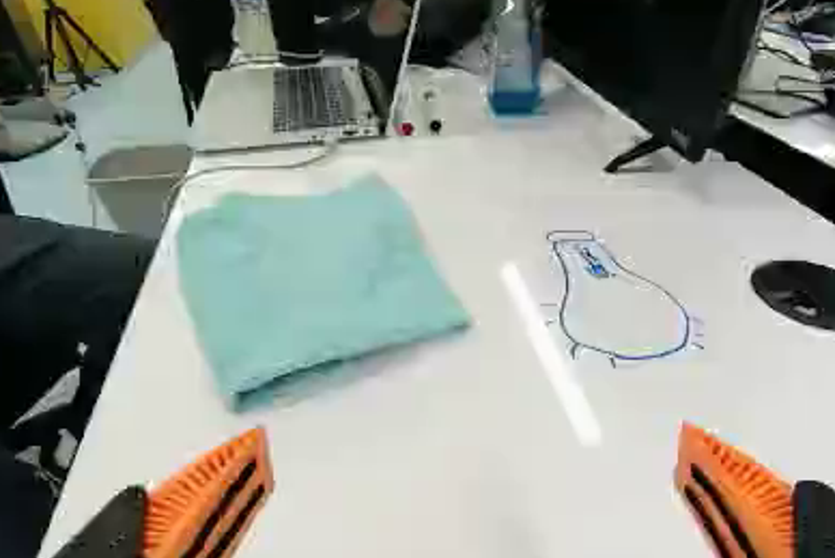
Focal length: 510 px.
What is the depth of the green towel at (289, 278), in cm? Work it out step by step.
Physical size ≈ 18.5 cm
Endpoints: (187, 311), (421, 237)
Size in the image = √((421 - 187)² + (311 - 237)²) = 245 px
Depth = focal length × physical size / size in the image = 510 × 18.5 / 245 = 38.5 cm
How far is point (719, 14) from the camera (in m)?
0.41
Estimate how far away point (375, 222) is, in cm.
44.8
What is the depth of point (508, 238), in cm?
45.7
